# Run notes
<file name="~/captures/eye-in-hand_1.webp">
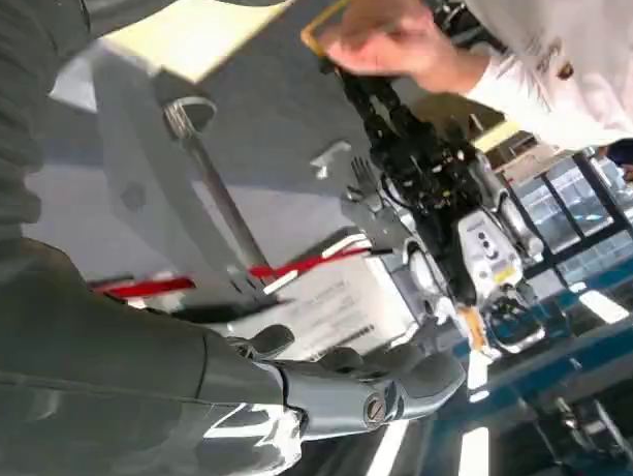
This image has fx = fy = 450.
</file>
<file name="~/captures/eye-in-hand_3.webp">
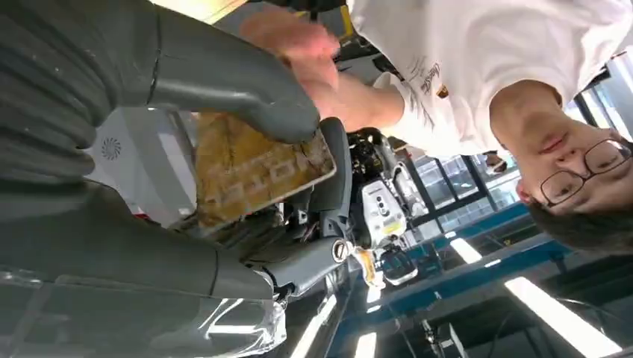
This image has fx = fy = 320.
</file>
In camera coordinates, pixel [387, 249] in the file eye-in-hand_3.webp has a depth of 2.07 meters.
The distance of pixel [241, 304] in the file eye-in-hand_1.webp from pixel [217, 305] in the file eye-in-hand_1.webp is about 0.07 meters.
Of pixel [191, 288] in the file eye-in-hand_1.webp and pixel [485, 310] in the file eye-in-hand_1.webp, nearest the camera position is pixel [191, 288] in the file eye-in-hand_1.webp.
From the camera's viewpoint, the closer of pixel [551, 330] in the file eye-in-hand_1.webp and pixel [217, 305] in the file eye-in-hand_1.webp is pixel [217, 305] in the file eye-in-hand_1.webp.
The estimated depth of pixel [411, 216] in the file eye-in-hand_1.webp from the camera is 2.08 meters.
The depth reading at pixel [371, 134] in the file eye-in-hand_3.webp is 2.16 meters.
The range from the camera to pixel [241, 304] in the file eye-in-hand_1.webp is 1.34 meters.
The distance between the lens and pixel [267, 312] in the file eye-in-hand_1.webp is 1.37 meters.
